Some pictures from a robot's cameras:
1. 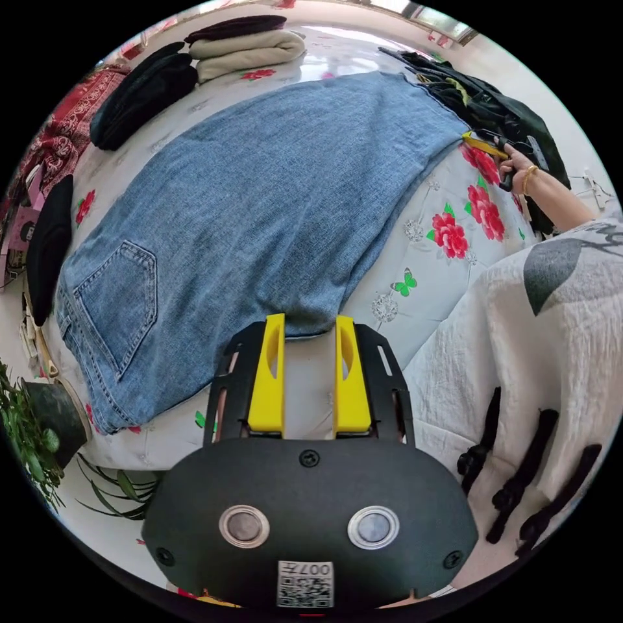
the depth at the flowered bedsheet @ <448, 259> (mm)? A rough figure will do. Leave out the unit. 208
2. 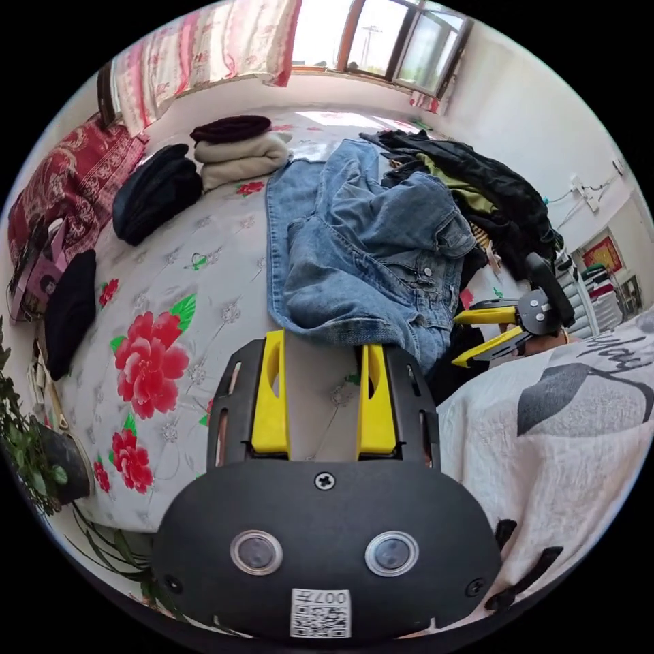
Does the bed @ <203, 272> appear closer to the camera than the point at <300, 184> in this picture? yep
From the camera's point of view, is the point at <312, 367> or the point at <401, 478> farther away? point at <312, 367>
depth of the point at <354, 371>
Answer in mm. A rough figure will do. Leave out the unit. 272
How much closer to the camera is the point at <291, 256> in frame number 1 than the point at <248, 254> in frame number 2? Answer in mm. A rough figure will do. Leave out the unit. 137
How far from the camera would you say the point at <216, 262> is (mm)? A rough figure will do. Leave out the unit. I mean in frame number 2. 306
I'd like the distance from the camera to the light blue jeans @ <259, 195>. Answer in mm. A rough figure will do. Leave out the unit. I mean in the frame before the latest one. 173
